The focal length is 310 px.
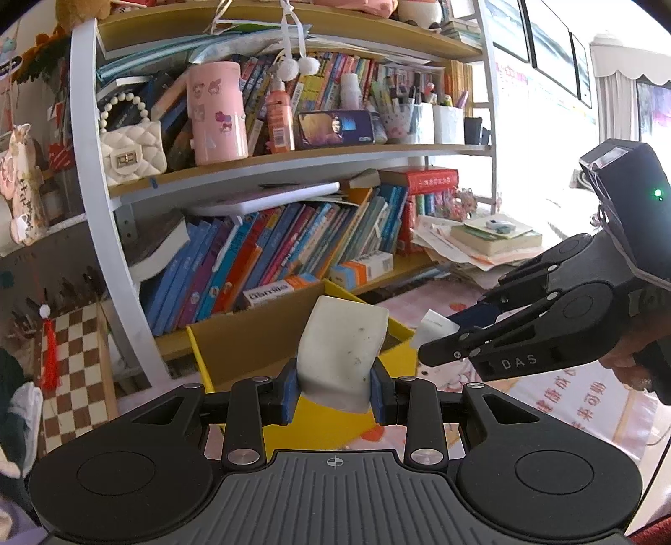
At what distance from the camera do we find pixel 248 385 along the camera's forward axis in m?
0.096

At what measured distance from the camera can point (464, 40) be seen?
581 mm

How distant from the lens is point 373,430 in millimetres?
370

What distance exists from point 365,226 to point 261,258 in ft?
0.830

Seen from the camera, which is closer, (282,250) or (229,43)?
(229,43)

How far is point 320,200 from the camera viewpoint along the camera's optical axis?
62.0cm

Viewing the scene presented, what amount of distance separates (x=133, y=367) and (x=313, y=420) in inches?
16.80

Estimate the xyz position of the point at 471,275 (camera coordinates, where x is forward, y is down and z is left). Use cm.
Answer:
(65.6, -3.1, -30.1)

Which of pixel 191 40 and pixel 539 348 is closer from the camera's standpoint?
pixel 539 348

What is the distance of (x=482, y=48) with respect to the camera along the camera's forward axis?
61.4cm

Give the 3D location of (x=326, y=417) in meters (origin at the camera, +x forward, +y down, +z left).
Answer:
(0.313, 0.136, 0.011)

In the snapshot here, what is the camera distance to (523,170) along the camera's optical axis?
1416 millimetres

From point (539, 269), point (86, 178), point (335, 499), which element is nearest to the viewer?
point (335, 499)

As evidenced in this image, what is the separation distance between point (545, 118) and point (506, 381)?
193.0 centimetres

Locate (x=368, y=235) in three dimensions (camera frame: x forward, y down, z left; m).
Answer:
(0.720, -0.125, -0.073)

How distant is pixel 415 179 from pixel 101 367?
81.2 cm

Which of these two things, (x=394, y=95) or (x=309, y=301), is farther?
(x=394, y=95)

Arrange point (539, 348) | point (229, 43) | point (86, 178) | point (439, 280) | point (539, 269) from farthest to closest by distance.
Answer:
point (439, 280), point (229, 43), point (86, 178), point (539, 269), point (539, 348)

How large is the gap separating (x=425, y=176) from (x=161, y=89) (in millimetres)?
678

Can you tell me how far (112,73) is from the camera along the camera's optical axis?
286mm

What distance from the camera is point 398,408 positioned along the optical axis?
0.312ft

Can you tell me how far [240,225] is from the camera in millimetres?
505

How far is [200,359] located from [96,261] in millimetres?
475
